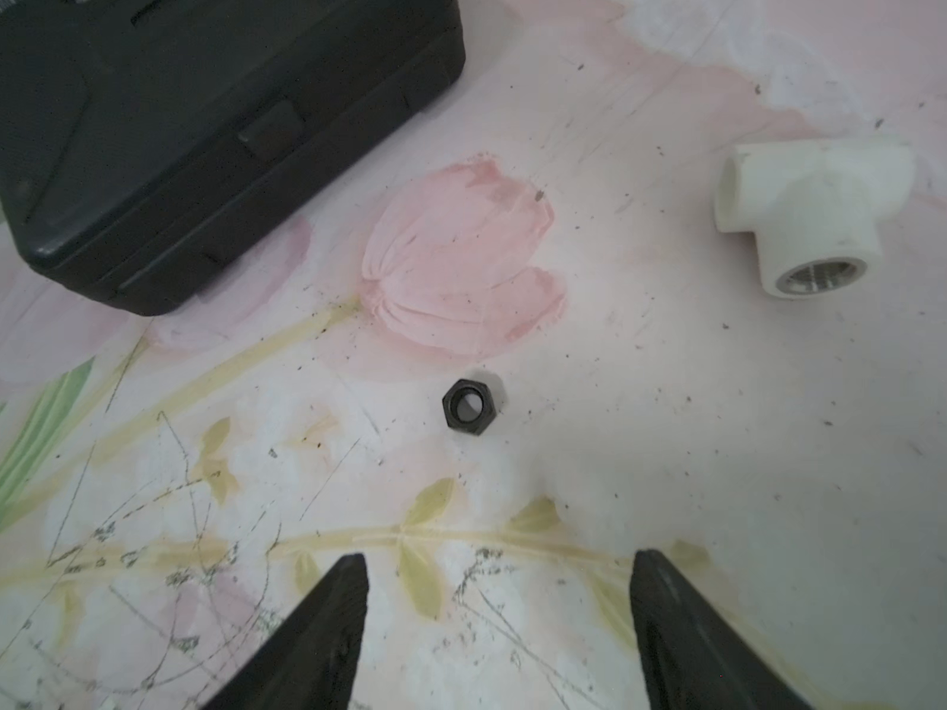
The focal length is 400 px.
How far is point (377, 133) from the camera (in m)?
0.237
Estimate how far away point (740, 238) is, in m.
0.193
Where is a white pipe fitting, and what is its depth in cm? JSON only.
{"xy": [811, 192], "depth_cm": 16.0}
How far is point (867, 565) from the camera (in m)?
0.145
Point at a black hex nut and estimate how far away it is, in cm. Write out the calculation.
Location: (467, 387)
Endpoints: (443, 399), (496, 413)
Span in the image = sqrt((496 - 443)^2 + (413 - 399)^2) = 55 px
True span ≈ 2.4 cm
Depth = focal length * true span / span in the image = 400 * 2.4 / 55 = 17.5 cm
